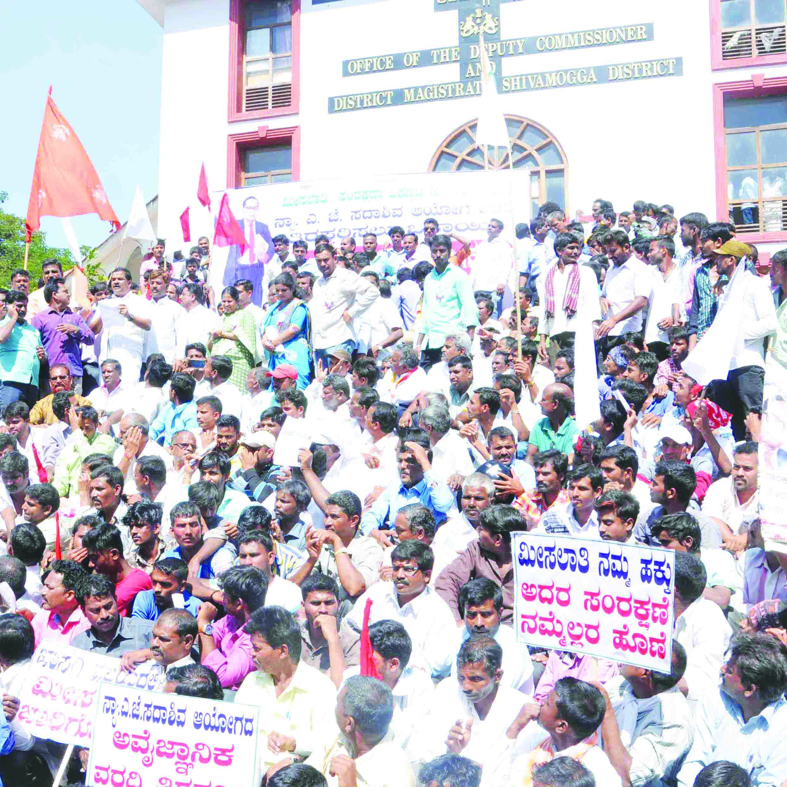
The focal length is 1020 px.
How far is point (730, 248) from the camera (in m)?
6.685
